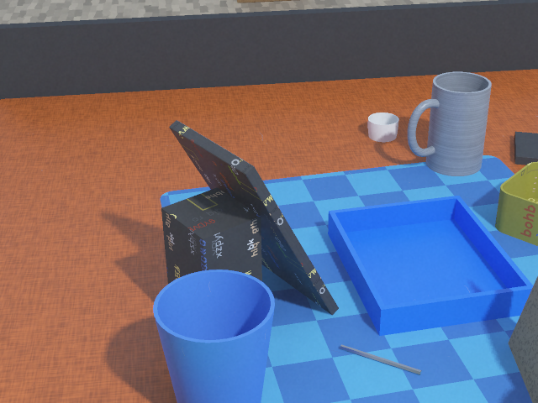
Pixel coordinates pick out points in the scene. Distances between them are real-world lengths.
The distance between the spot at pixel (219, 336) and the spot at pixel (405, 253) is 25.8 cm.
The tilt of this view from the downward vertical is 60°.
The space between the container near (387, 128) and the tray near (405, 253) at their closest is 19.7 cm.
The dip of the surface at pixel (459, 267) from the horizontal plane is 0°.
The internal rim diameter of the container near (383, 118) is 3.7 cm.
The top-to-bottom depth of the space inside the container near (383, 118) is 2.2 cm.
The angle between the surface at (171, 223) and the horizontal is 90°.
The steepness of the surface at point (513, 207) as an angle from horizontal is 90°.
